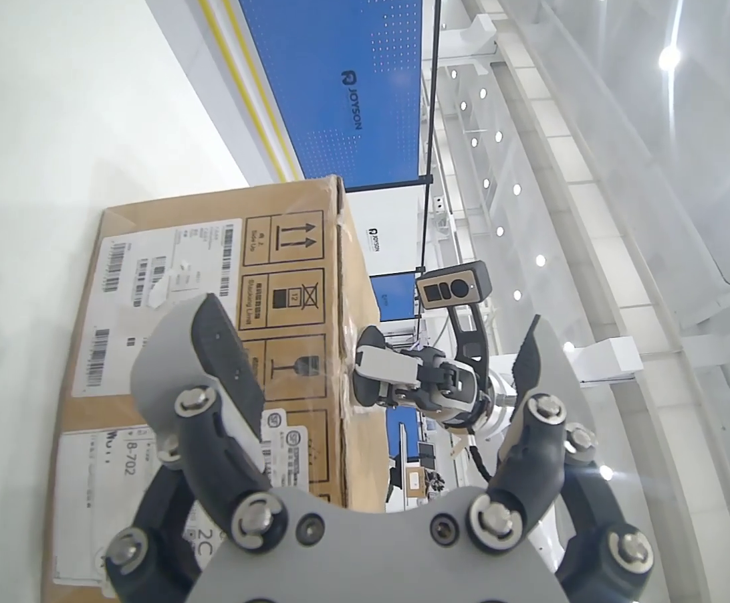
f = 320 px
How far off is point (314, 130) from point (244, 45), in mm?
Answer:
605mm
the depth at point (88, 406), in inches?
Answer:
6.9in
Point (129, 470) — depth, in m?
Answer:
0.164m
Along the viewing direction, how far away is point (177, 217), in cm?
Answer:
19.9cm
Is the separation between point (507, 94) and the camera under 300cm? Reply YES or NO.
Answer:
NO
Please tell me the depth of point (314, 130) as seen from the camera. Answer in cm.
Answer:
218.1cm
